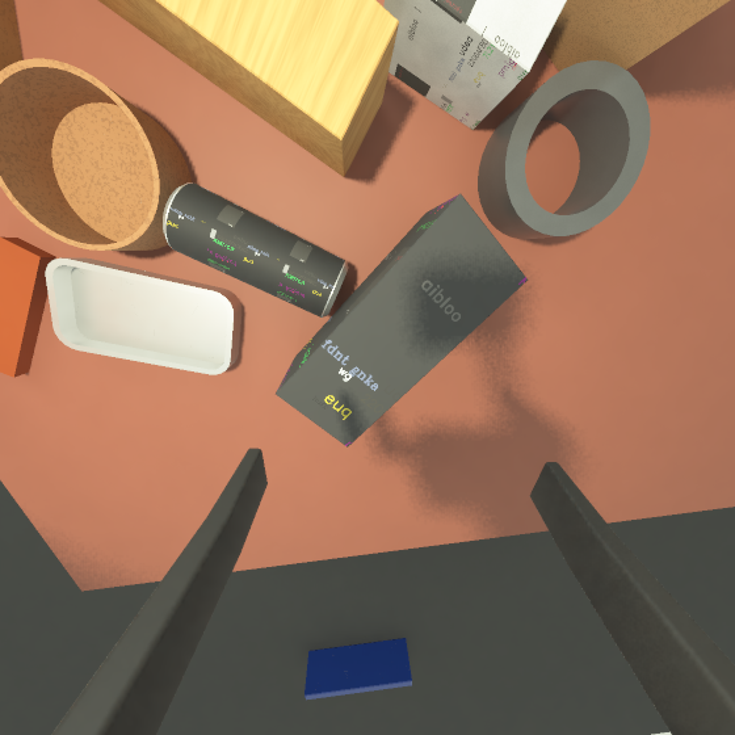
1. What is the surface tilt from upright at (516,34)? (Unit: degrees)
90
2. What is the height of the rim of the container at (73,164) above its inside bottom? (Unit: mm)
43
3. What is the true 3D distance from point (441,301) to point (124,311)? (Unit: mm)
288
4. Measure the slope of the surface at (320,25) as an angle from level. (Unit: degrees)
0
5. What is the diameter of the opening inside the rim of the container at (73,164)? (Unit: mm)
99
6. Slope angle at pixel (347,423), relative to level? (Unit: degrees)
0
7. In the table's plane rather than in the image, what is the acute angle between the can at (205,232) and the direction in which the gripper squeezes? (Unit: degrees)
23
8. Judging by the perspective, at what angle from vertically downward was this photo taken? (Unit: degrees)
22
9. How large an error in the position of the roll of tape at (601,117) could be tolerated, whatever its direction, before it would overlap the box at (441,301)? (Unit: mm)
36
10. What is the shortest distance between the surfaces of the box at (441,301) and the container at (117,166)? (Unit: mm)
143
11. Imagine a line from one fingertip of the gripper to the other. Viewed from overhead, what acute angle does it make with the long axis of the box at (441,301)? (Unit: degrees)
49
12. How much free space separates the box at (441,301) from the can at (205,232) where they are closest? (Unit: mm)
6
